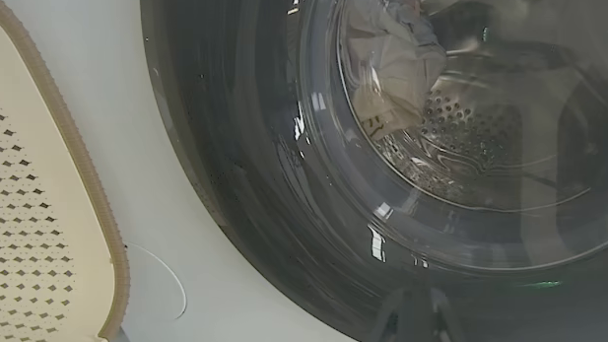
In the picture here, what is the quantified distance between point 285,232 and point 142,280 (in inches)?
8.72

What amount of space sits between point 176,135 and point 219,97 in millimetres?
49

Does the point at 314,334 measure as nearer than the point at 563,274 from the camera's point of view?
No

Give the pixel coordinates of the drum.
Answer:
(468, 138)

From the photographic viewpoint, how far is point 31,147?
0.41m

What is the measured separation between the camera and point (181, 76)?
35.3 cm

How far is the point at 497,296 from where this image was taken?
1.161ft

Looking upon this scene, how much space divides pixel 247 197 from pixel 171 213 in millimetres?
121

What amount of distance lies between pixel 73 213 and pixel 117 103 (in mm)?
93

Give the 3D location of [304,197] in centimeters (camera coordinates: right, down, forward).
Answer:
(0.1, 2.1, 37.3)

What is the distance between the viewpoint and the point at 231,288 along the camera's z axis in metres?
0.49

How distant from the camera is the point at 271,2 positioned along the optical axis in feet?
1.07

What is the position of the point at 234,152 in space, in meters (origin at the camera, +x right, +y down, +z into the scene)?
(-0.047, -0.012, 0.363)

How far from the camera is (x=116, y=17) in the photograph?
38.9 centimetres

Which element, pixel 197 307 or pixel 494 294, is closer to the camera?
pixel 494 294

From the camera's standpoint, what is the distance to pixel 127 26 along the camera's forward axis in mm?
389

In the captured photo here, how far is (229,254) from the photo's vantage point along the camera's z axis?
46.9 centimetres
